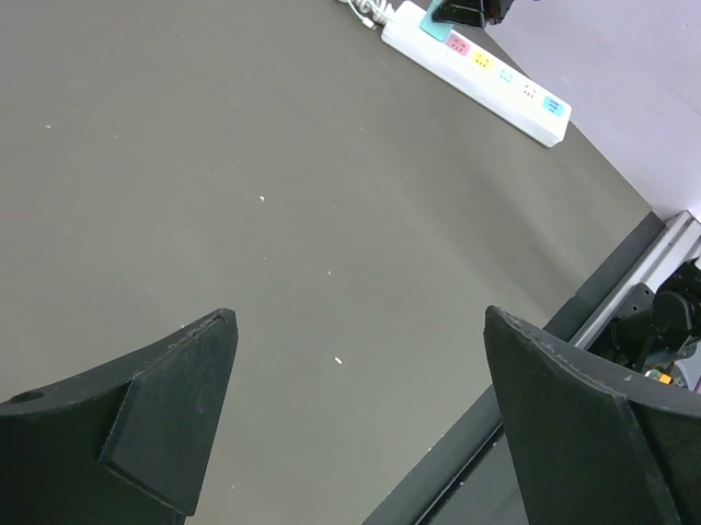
Which is closer: the spot at pixel <241, 60>, the spot at pixel <547, 26>? The spot at pixel <241, 60>, it seems.
Report the depth value at the spot at pixel <565, 92>. (Unit: inches) I'd say 28.4 inches.
How far does the camera sit from the spot at pixel <80, 247> (inches)? It's roughly 14.8 inches from the lens.
If I'm looking through this camera, how far away is the spot at pixel <472, 136> (inches)? Roughly 23.5 inches from the viewpoint.
depth of the spot at pixel <325, 351>
(Unit: inches) Roughly 16.0 inches.
What's the 3D distance the spot at pixel <241, 60> to the spot at pixel <565, 92> (inches)? 21.2 inches
Looking at this photo, what's the depth of the spot at pixel <370, 106> (inches)? I'd estimate 22.0 inches.
